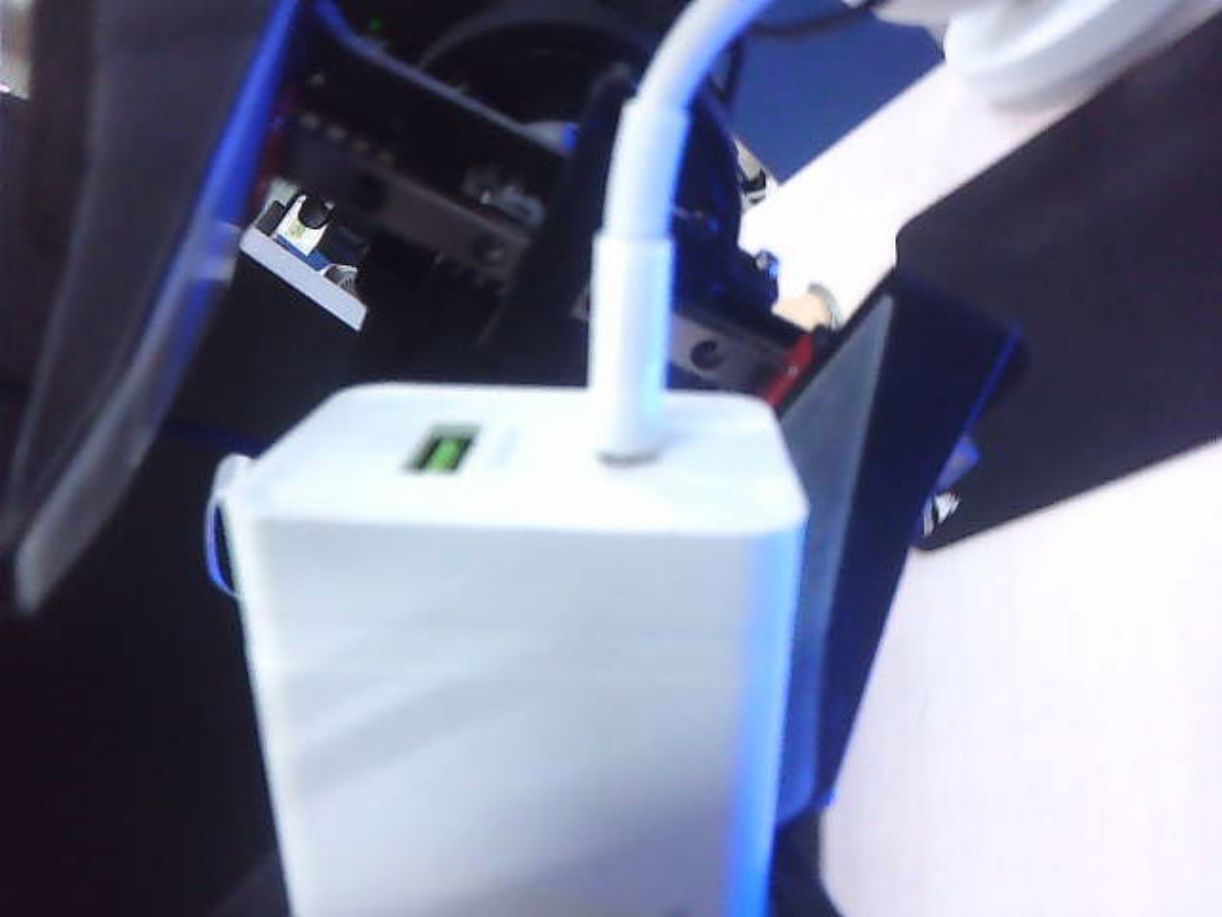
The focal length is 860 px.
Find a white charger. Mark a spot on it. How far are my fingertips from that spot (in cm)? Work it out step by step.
Where the fingertips would meet: pixel (542, 808), depth ~ 9.5 cm
White charger: pixel (520, 597), depth ~ 6.2 cm
Forward = object depth - fingertip depth = 6.2 - 9.5 = -3.3 cm
Right of the fingertips ~ 0.2 cm
Down from the fingertips ~ -2.8 cm
Straight-line distance = sqrt(forward**2 + right**2 + down**2) = sqrt((-3.3)**2 + 0.2**2 + (-2.8)**2) = 4.3 cm
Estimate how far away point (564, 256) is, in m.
0.137
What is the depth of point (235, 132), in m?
0.096
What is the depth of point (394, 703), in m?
0.065
